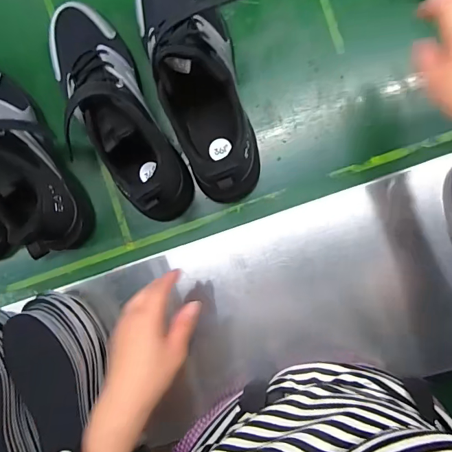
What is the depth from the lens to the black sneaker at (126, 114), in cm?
45.2
